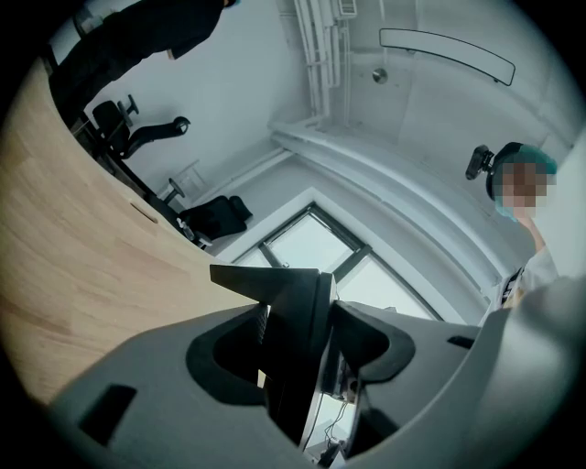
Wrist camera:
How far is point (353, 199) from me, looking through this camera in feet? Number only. 4.8
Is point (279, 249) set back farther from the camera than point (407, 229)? Yep
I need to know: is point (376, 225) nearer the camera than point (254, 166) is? Yep
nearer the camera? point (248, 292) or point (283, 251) point (248, 292)
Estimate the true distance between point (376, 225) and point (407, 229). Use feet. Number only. 1.1
